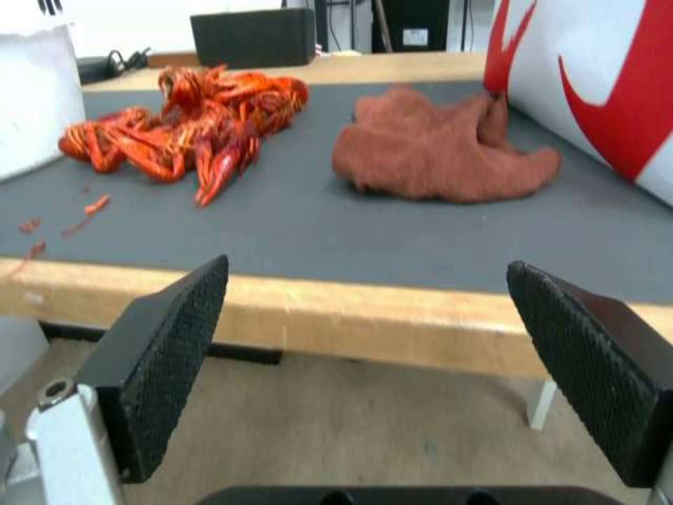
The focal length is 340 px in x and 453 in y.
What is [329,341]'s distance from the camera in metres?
0.18

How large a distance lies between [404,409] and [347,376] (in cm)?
20.0

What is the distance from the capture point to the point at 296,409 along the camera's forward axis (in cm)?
105.9

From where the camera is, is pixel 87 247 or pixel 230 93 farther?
pixel 230 93

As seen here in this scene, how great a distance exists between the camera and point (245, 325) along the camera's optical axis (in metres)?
0.19

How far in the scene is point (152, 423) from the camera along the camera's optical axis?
0.253 ft

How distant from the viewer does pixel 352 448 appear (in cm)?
97.2

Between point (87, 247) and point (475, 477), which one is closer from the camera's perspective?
point (87, 247)

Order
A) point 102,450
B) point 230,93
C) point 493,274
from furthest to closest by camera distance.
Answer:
point 230,93, point 493,274, point 102,450

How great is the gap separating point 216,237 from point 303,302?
0.09 m

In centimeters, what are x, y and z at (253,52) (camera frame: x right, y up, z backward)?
(-18.3, 33.4, -74.2)

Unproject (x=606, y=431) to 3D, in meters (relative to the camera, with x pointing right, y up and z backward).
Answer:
(0.064, -0.031, -0.082)

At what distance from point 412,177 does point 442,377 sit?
96.1 centimetres

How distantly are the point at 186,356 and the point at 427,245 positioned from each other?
0.16m

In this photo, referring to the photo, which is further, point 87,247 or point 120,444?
point 87,247

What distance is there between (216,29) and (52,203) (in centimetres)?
54.6

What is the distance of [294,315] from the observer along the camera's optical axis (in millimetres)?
182

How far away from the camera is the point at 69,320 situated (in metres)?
0.21

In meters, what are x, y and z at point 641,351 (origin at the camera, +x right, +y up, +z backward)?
(0.068, -0.016, -0.076)

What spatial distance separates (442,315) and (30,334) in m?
1.58

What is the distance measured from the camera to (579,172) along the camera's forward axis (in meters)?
0.28

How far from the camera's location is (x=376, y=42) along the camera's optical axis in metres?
2.51

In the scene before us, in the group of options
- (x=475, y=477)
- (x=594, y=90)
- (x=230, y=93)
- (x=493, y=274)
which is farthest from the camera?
(x=475, y=477)
